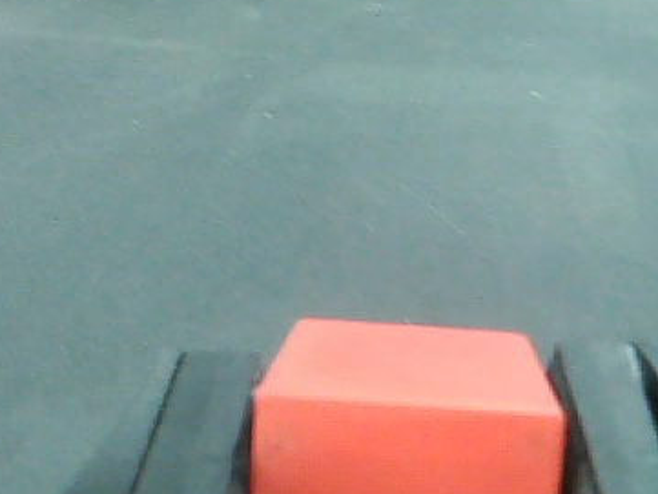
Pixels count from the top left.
[INFO] the spot at pixel (x=214, y=330) camera depth: 50 cm
[INFO] the spot at pixel (x=483, y=483) camera depth: 10 cm
[INFO] real distance the spot at pixel (x=214, y=330) to the spot at pixel (x=161, y=327): 3 cm
[INFO] the spot at pixel (x=544, y=436) depth: 9 cm
[INFO] the spot at pixel (x=219, y=37) camera depth: 83 cm
